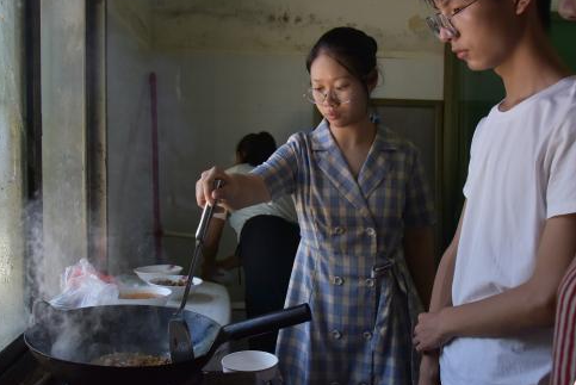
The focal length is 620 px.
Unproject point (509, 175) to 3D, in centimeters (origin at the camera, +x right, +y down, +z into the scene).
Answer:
(39, -3, 109)

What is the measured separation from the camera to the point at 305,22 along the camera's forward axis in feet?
14.1

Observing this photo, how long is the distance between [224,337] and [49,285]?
107 cm

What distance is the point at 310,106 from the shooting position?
4.29m

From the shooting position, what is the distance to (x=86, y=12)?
9.17ft

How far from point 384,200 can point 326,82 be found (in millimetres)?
408

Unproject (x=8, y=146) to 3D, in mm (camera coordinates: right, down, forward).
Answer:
(-762, -128, 1727)

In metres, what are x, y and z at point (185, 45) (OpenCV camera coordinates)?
(-0.70, -1.00, 4.24)

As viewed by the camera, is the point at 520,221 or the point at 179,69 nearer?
the point at 520,221

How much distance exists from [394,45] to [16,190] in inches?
123

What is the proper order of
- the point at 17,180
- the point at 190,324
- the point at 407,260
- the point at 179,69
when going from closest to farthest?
the point at 190,324
the point at 17,180
the point at 407,260
the point at 179,69

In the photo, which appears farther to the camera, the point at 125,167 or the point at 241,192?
the point at 125,167

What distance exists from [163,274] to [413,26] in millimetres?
2646

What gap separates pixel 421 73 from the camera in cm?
433

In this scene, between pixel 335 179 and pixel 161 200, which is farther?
pixel 161 200

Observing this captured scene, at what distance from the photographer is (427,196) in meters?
2.03

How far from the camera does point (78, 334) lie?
145 cm

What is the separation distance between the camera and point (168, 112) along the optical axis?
425 centimetres

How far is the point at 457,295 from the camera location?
1229 mm

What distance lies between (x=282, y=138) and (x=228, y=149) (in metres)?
0.38

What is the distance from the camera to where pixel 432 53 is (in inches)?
171

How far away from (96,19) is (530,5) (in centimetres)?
222

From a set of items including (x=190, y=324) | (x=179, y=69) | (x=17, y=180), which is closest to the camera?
(x=190, y=324)
